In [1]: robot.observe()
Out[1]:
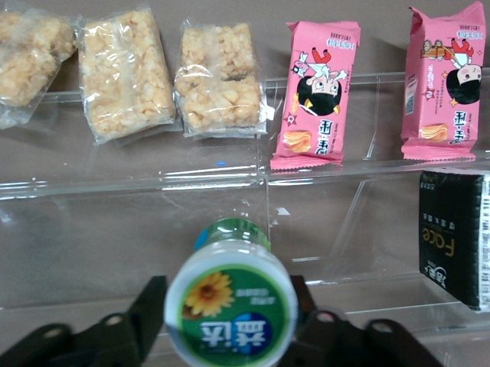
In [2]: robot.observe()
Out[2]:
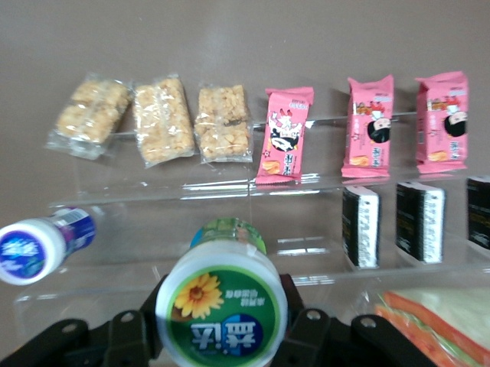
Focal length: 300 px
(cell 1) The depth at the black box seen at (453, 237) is 16.5cm.
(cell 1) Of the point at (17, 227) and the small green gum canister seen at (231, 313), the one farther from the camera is the point at (17, 227).
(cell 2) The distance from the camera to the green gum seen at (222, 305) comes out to 11.8cm.
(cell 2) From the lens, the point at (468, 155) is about 42.3cm away.
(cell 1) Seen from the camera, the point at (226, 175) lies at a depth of 28.2cm.
